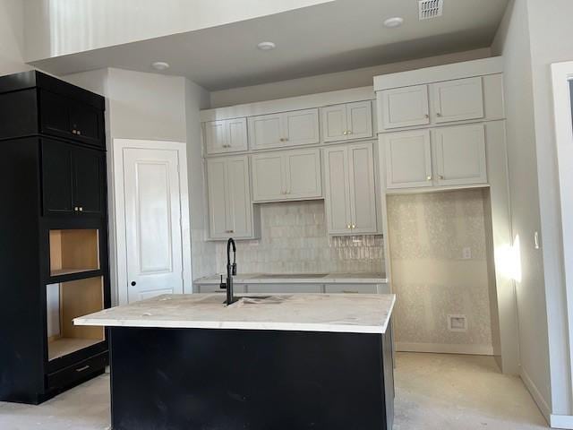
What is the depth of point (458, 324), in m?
4.340
